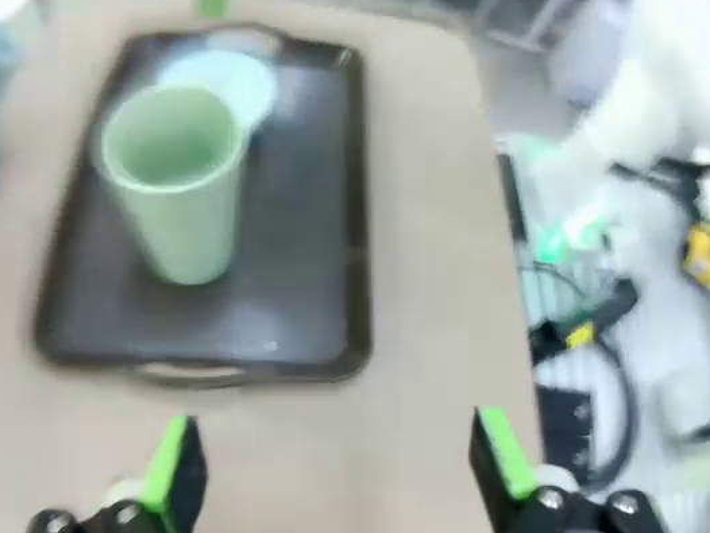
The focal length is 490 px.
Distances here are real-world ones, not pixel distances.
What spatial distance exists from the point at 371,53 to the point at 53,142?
0.394m

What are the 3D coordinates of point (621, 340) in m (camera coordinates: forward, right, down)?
(0.640, 0.390, 0.106)

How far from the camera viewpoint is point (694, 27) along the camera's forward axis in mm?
397

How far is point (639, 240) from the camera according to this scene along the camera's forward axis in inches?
28.37

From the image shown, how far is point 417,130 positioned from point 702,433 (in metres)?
0.530

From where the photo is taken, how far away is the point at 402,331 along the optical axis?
0.426 metres

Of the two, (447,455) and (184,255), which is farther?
(447,455)

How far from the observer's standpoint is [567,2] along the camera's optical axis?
2097 millimetres

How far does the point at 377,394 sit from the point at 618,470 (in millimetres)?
393

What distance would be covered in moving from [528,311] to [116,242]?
0.509 metres

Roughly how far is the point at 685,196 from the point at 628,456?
1.733ft

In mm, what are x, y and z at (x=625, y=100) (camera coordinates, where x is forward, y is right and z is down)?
(508, 325, -204)

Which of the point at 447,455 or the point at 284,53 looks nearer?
the point at 447,455

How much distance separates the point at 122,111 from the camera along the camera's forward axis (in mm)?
275

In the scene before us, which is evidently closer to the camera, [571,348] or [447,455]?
[447,455]

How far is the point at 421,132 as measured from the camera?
53.8 cm

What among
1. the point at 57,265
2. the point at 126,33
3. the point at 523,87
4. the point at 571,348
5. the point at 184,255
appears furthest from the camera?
the point at 523,87

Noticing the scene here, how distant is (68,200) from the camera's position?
1.294ft

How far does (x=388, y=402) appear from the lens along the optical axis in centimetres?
39.4

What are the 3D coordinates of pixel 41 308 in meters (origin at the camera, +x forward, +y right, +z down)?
(0.348, -0.260, 0.032)

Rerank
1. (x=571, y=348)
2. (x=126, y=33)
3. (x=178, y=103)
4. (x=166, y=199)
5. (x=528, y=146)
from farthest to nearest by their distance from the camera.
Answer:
(x=528, y=146) → (x=571, y=348) → (x=126, y=33) → (x=178, y=103) → (x=166, y=199)

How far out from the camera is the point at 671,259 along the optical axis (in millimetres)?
734

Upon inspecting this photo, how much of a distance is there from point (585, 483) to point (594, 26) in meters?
1.807
